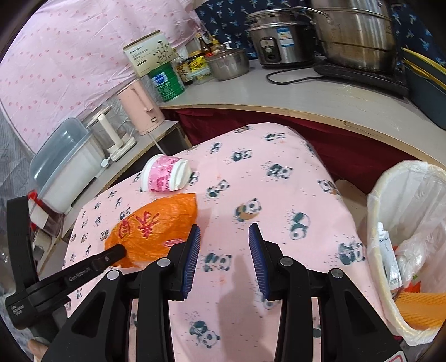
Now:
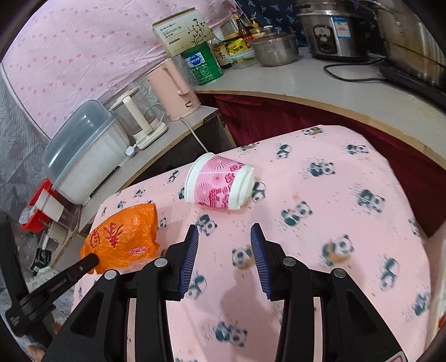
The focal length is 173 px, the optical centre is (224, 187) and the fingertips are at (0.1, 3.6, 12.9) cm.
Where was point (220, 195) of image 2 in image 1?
[164, 181]
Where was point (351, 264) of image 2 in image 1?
[260, 219]
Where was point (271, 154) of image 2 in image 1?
[206, 151]
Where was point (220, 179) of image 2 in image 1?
[163, 170]
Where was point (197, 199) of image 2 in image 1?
[150, 187]
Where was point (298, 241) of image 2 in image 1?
[217, 207]
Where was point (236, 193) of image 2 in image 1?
[174, 178]
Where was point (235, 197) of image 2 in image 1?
[173, 181]
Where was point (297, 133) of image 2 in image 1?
[229, 133]
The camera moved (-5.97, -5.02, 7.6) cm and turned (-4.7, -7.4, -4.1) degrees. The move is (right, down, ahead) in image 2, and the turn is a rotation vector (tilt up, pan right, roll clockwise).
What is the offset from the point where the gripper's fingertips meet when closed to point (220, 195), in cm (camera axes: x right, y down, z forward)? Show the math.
Same point in image 1: (164, 181)
Lens distortion: too large to triangulate
Depth by eye ≈ 21.9 cm
Right of the camera = (x - centre x) × depth / focal length = (220 - 224) × 21.9 / 173 = -0.5 cm
Down from the camera = (y - centre y) × depth / focal length = (195 - 187) × 21.9 / 173 = 1.0 cm
From the fingertips = (right, down, depth) - fingertips = (-0.5, 1.0, 21.9) - (0.1, 3.6, 12.9) = (-0.6, -2.6, 9.0) cm
If I closed now, would that point be between the fingertips? no
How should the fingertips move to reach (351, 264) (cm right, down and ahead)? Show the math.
Same point in image 1: (260, 219)
Lens distortion: too large to triangulate
Depth by eye ≈ 12.4 cm
Right of the camera ≈ 12.7 cm
Down from the camera ≈ 7.7 cm
From the fingertips = (right, down, depth) - fingertips = (12.7, 7.7, 12.4) - (0.1, 3.6, 12.9) = (12.6, 4.1, -0.5) cm
If I closed now, would that point be between the fingertips? no
